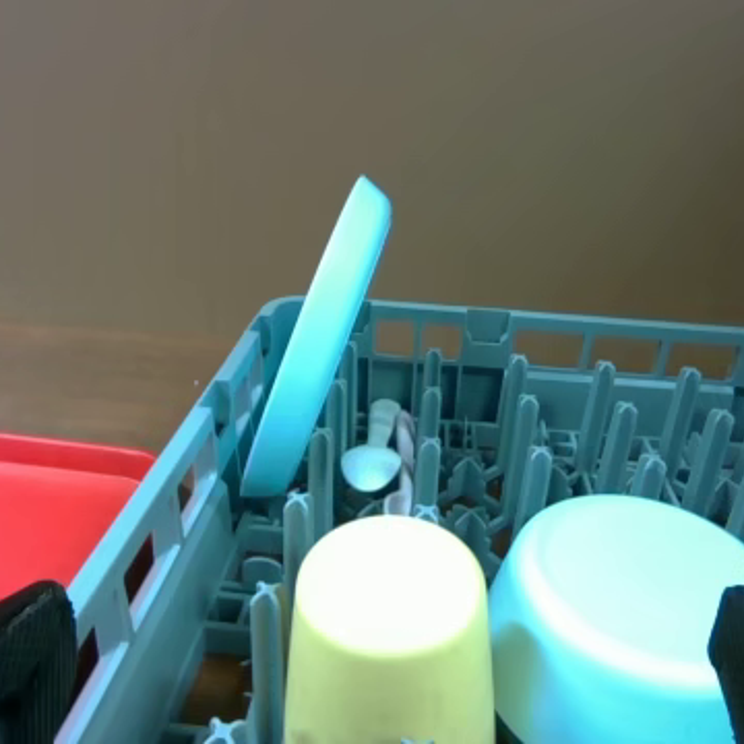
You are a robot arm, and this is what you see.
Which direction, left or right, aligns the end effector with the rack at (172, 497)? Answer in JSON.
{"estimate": "left"}
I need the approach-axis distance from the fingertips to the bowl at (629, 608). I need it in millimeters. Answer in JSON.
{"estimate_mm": 101}
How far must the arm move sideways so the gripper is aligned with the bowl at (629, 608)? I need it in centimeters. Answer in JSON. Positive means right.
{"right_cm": 8}
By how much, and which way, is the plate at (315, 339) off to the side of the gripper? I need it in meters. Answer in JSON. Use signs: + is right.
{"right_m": -0.04}
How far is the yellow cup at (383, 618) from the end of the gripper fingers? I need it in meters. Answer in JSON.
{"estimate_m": 0.10}
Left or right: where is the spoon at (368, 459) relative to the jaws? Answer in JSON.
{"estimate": "left"}
